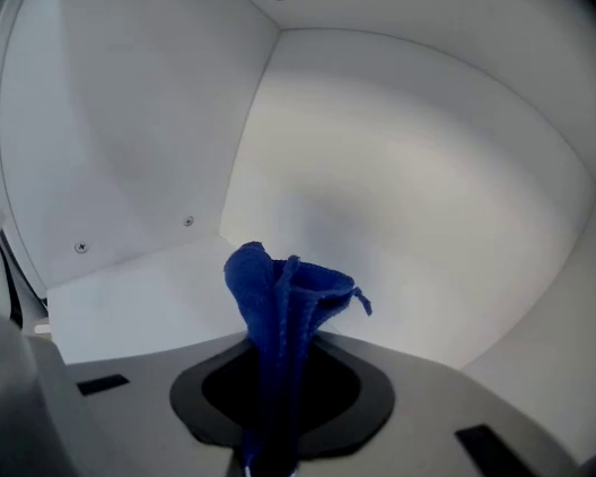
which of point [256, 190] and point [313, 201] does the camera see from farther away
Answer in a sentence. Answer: Measured from the camera, the farther of point [256, 190] and point [313, 201] is point [256, 190].
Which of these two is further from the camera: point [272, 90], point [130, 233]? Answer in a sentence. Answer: As for point [272, 90] and point [130, 233], the farther away is point [272, 90].
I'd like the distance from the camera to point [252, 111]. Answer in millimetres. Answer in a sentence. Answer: From the viewpoint of this photo, point [252, 111] is 184 millimetres away.
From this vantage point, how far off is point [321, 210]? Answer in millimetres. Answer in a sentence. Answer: The picture puts point [321, 210] at a depth of 174 millimetres.
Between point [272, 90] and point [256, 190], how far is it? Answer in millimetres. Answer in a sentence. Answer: The estimated distance from point [272, 90] to point [256, 190] is 122 millimetres.
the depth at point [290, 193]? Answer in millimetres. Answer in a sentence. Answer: Point [290, 193] lies at roughly 187 millimetres from the camera.
